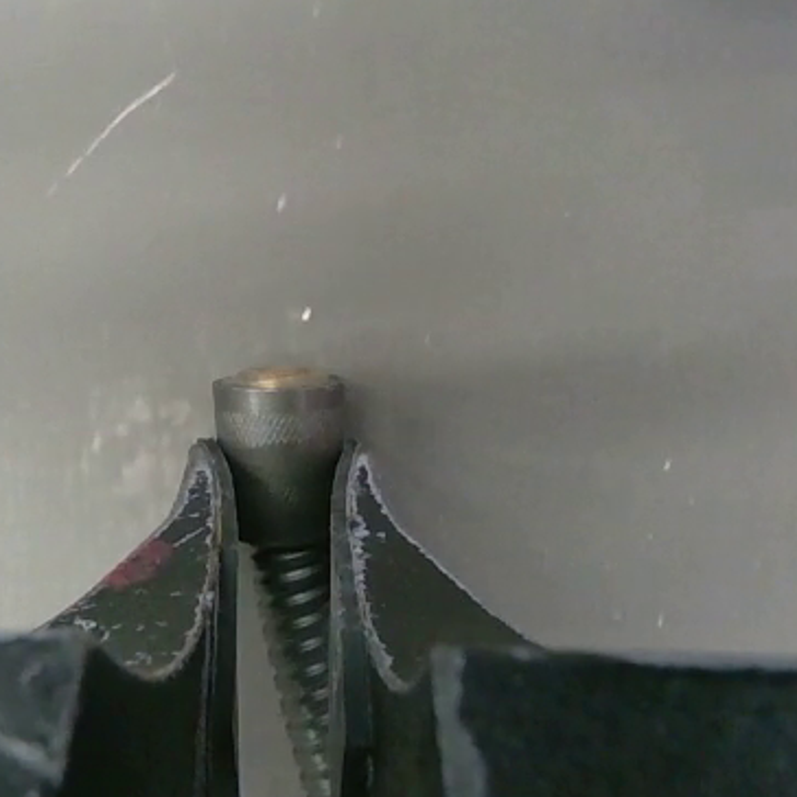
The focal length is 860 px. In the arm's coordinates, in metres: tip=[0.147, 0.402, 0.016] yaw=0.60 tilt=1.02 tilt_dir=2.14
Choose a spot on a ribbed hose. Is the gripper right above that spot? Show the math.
Ribbed hose: pixel (294, 636)
Where the gripper would land: (297, 471)
Offset right in the picture ≈ -0.001 m
Offset up in the picture ≈ -0.027 m
Picture right, in the arm's axes = (cos(yaw), sin(yaw)) = (cos(0.60), sin(0.60)) = (0.825, 0.565)
Picture up, in the arm's axes = (-sin(yaw), cos(yaw)) = (-0.565, 0.825)
Move = offset right × picture right + offset up × picture up = -0.001 × (0.825, 0.565) + (-0.027) × (-0.565, 0.825) = (0.014, -0.023) m
Target = tip + move = (0.147, 0.402) + (0.014, -0.023) = (0.161, 0.379) m
Distance to move = √(0.014² + (-0.023)²) = 0.027 m
Lined up (within 0.02 m)? 0.027 ≥ 0.02, so no
